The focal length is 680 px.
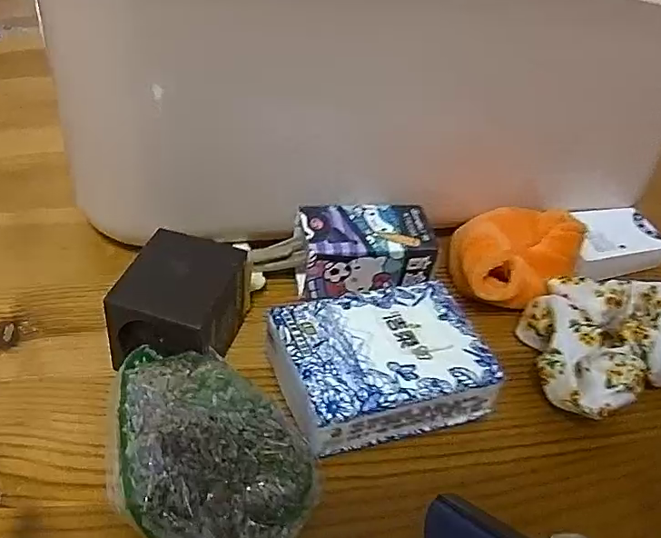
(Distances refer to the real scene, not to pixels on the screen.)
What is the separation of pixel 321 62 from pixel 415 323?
0.284 ft

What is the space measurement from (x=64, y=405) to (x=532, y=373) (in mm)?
161

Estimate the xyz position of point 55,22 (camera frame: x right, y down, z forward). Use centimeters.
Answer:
(-8.2, -7.9, 18.9)

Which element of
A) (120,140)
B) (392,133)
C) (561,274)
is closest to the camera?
(120,140)

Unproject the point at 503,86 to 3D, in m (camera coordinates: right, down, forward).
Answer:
(0.063, -0.065, 0.231)

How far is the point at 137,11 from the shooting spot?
0.180m

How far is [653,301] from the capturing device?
0.244 m

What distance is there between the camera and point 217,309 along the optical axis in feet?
0.644

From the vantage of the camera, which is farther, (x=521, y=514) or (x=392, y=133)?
(x=392, y=133)

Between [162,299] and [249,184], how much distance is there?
60 millimetres

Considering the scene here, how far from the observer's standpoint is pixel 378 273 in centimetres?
24.6

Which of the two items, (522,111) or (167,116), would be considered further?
(522,111)

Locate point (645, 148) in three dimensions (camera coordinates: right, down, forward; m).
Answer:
(0.145, -0.056, 0.282)

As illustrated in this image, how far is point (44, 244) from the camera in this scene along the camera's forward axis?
25.3 cm

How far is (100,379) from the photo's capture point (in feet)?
0.673

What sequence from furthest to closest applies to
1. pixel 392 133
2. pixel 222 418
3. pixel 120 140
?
1. pixel 392 133
2. pixel 120 140
3. pixel 222 418

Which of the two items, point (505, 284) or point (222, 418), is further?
point (505, 284)

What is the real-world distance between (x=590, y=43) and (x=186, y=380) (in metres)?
0.185

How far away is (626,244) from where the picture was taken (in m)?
0.282

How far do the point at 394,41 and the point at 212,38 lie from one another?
0.057m

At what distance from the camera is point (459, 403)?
20.3 centimetres

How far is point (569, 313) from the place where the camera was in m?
0.224

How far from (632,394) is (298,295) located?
125mm
